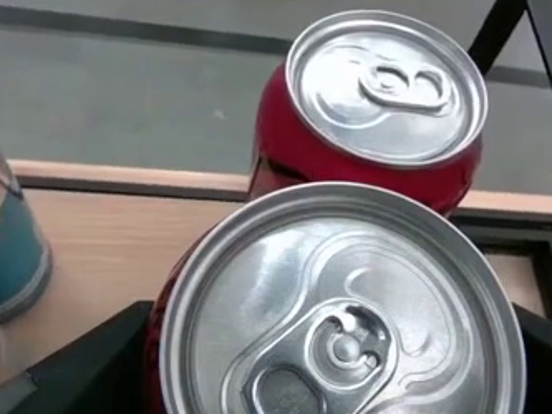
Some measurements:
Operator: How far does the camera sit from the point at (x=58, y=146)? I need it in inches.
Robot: I'd say 52.6 in.
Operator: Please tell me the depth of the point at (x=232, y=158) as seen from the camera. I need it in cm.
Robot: Around 137.7 cm.
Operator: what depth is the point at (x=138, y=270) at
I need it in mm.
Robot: 238 mm from the camera.
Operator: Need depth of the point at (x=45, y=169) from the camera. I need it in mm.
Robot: Its depth is about 295 mm.
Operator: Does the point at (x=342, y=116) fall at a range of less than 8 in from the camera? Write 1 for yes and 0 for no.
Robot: 1
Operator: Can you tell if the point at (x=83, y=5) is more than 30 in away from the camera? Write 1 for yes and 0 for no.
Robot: 1
